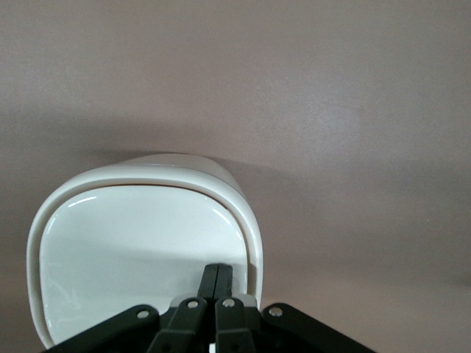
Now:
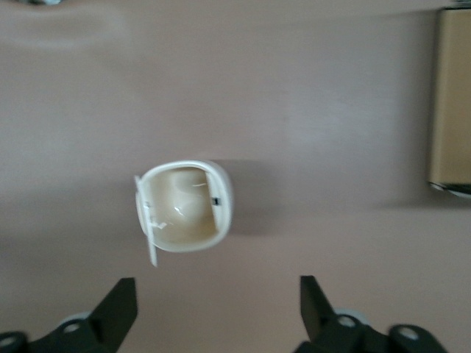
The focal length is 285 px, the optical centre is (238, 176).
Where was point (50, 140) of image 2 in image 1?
out of view
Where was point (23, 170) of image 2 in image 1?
out of view
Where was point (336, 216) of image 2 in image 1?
[395, 292]
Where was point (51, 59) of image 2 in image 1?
out of view
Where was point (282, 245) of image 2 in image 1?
hidden
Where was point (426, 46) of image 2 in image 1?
out of view
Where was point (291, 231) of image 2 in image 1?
[321, 304]
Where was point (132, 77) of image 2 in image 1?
out of view
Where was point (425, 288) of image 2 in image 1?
out of view
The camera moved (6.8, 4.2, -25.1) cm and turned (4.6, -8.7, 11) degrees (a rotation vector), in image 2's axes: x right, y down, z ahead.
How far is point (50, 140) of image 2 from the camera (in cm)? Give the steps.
Same point in image 1: out of view, so can't triangulate
Depth: about 55.6 cm
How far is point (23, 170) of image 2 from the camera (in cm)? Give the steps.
Same point in image 1: out of view, so can't triangulate
Depth: about 56.6 cm
